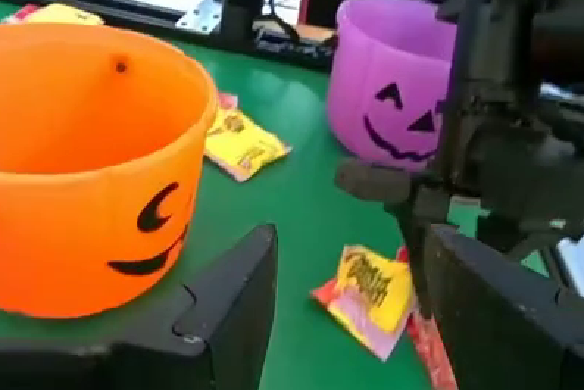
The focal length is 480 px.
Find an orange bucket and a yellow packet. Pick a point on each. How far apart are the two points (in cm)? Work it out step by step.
Orange bucket: at (40, 121), depth: about 34.7 cm
Yellow packet: at (241, 147), depth: about 46.8 cm
Difference across the image: about 13.6 cm
Depth difference = 46.8 - 34.7 = 12.1 cm
Total distance = sqrt(difference across the image^2 + depth difference^2) = sqrt(13.6^2 + 12.1^2) = 18.2 cm
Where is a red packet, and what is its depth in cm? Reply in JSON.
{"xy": [422, 327], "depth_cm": 33.4}
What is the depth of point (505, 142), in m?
0.27
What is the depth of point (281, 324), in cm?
32.3
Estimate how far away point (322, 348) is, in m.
0.31
